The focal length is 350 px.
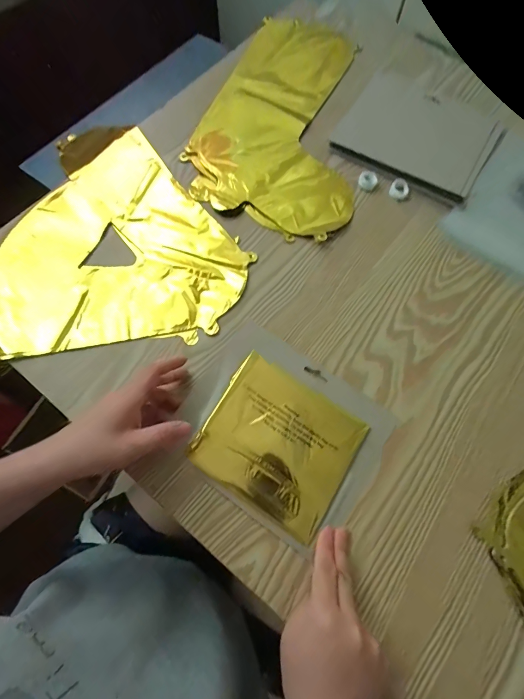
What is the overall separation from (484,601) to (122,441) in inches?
13.47

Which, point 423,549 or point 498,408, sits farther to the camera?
point 498,408

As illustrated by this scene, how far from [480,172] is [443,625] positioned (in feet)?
1.753

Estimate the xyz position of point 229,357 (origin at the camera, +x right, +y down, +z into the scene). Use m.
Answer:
(-0.035, 0.008, 0.386)

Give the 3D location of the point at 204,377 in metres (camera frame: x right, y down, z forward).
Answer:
(-0.061, 0.030, 0.376)

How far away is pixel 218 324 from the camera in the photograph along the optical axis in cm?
40.5

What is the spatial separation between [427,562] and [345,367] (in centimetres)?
19.6

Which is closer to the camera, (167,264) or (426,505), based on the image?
(426,505)

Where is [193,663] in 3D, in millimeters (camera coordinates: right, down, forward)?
(-53, 246, 276)

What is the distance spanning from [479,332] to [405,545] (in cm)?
24.9

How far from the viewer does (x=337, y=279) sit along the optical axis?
1.419ft

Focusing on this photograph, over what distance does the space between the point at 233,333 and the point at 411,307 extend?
0.707 feet

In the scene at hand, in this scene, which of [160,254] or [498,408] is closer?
[498,408]

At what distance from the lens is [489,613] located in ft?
1.007

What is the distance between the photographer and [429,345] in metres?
0.402

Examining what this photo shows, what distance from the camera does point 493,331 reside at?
412mm

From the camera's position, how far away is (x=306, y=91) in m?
0.555

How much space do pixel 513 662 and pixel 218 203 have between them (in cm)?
55.5

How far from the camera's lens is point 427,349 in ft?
1.312

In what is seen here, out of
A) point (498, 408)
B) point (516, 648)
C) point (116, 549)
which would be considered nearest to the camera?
point (516, 648)

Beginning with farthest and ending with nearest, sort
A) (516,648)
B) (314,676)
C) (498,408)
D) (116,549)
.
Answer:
(116,549)
(498,408)
(516,648)
(314,676)

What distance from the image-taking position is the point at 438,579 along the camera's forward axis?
1.041 ft

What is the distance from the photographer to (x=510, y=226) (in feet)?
1.500
